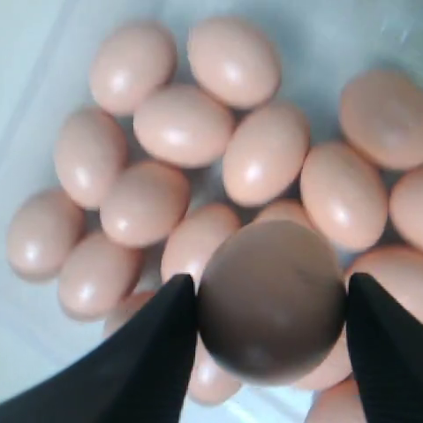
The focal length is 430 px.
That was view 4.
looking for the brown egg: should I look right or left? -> left
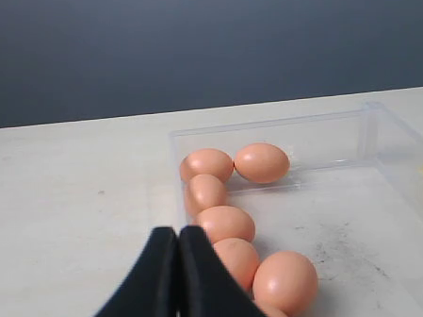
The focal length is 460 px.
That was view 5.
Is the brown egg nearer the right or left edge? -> right
